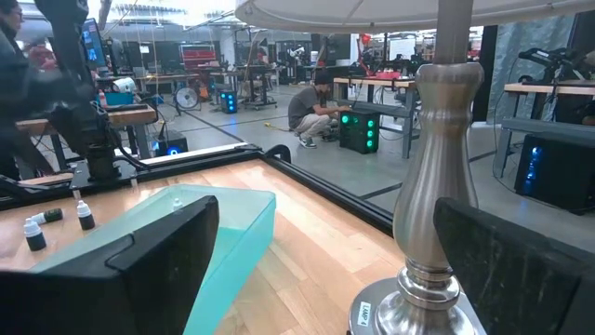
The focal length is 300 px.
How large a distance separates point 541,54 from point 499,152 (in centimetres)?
97.1

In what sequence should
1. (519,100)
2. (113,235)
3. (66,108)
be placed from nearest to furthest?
(113,235)
(66,108)
(519,100)

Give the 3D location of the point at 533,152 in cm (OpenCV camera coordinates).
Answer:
(197.7, -13.9, 250.5)

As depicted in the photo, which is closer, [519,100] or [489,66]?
[519,100]

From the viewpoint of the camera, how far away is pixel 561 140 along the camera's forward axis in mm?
2318

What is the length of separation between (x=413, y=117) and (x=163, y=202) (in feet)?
11.576

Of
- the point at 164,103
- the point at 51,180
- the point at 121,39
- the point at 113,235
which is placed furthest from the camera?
the point at 164,103

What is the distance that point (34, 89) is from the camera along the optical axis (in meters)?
0.412

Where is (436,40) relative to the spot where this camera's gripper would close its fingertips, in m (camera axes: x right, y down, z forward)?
(0.076, -0.099, 0.078)

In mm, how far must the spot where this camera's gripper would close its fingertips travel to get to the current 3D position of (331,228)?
382

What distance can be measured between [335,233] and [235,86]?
524.3 centimetres

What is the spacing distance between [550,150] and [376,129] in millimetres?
1743

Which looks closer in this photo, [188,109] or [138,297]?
[138,297]

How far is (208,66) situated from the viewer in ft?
16.532

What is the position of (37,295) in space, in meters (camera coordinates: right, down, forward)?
(-0.038, 0.018, 0.043)

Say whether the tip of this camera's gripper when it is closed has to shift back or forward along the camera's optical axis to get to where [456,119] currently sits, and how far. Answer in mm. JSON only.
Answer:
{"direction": "forward", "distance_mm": 81}

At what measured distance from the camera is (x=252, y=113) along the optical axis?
5497mm

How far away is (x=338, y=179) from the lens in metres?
3.035

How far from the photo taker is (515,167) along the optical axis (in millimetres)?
2905

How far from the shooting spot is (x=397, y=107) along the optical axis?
3629 millimetres

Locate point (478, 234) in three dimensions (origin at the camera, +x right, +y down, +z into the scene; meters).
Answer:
(0.049, 0.018, 0.082)

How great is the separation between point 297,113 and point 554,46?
306.3cm

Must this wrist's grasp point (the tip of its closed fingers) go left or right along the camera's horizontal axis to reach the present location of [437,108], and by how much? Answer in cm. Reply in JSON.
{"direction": "right", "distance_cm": 7.9}

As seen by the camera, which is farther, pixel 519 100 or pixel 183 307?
pixel 519 100

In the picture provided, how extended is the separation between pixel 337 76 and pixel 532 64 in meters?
2.200

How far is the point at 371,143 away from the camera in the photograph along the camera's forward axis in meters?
3.793

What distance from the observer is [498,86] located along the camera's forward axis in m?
3.714
